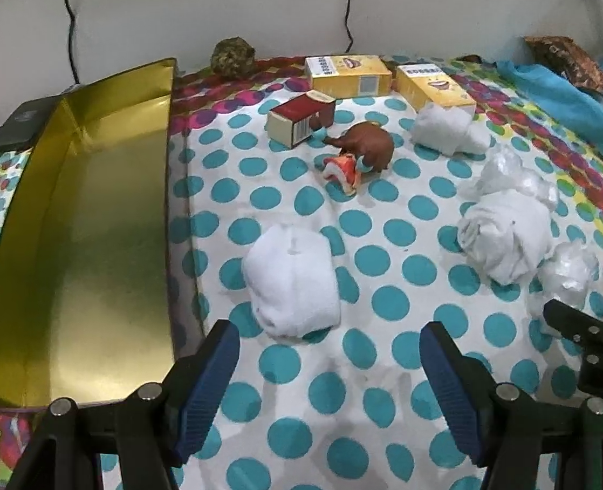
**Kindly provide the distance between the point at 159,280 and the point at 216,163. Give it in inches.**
4.6 inches

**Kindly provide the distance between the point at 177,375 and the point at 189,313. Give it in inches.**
4.8 inches

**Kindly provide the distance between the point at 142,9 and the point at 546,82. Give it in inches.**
20.9 inches

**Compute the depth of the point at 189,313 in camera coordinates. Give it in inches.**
7.9 inches

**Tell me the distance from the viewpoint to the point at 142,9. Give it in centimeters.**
30.5 centimeters

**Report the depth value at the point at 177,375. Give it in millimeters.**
83 millimeters

